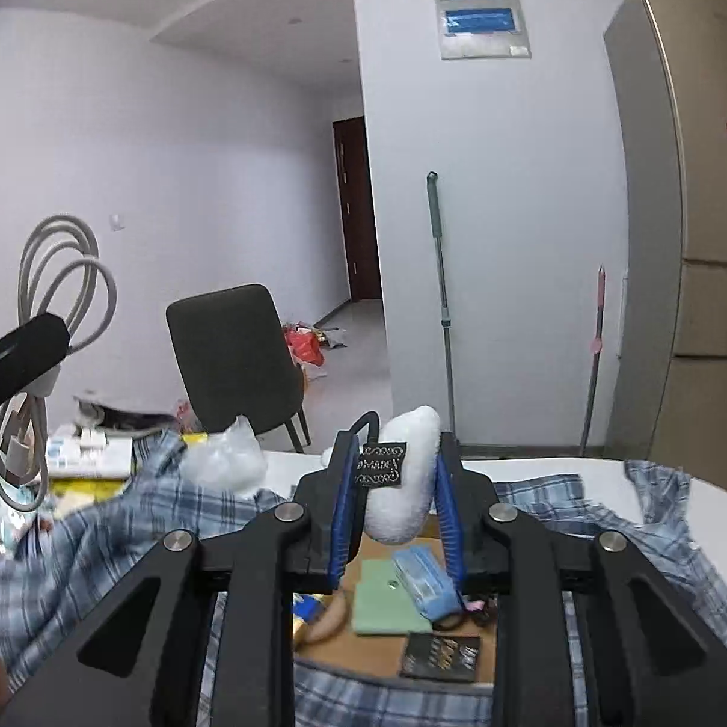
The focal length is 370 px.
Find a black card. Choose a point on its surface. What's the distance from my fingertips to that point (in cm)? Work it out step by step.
Where the fingertips would meet: pixel (392, 449), depth ≈ 12.9 cm
Black card: pixel (382, 459), depth ≈ 10.7 cm
Ahead = object depth - fingertip depth = 10.7 - 12.9 = -2.2 cm
Right of the fingertips ≈ -0.3 cm
Down from the fingertips ≈ -0.3 cm
Straight-line distance = √(ahead² + right² + down²) = √((-2.2)² + (-0.3)² + (-0.3)²) = 2.2 cm
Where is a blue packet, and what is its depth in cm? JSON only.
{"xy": [432, 592], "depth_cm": 26.9}
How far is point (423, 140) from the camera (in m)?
1.19
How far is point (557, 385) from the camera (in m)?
1.38
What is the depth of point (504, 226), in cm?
123.1
